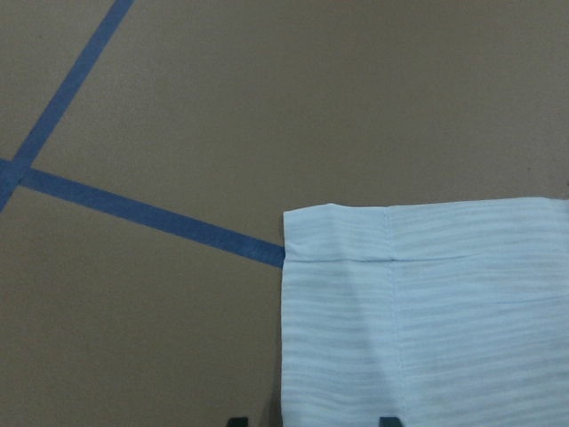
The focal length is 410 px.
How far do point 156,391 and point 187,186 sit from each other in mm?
90

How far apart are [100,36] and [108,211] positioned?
0.107 meters

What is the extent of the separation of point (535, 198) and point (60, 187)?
228 millimetres

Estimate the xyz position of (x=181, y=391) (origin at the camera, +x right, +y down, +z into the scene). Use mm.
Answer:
(-41, 70, 163)

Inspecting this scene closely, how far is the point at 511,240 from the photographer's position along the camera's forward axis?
19.1 centimetres

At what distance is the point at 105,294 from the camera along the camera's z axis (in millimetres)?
177

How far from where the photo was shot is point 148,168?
0.656 feet

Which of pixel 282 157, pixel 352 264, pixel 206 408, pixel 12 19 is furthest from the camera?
pixel 12 19

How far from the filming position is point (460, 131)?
21.4 cm

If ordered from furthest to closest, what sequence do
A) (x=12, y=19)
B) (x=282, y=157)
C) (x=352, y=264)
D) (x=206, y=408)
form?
(x=12, y=19) > (x=282, y=157) > (x=352, y=264) > (x=206, y=408)

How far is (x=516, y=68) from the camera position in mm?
231

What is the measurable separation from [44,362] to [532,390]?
0.197 meters

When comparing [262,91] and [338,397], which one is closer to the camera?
[338,397]

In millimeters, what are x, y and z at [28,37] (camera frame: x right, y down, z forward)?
(-142, -99, 228)

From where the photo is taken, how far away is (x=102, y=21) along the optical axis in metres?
0.234

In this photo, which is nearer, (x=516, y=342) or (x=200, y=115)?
(x=516, y=342)

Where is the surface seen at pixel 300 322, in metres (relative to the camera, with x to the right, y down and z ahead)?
(0.006, 0.045, 0.174)

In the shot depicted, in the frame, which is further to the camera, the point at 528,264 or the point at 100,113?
the point at 100,113

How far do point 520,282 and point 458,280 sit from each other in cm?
2.8

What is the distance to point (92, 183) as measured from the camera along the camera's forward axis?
0.196 meters

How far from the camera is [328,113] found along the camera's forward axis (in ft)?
0.708

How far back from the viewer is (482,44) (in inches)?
9.36

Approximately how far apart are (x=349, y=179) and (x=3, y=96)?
183 mm
